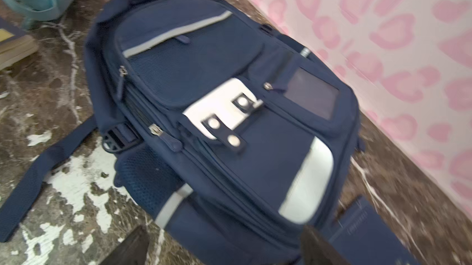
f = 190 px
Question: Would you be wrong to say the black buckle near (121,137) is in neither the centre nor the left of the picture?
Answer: yes

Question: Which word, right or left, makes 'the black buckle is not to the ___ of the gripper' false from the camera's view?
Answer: left

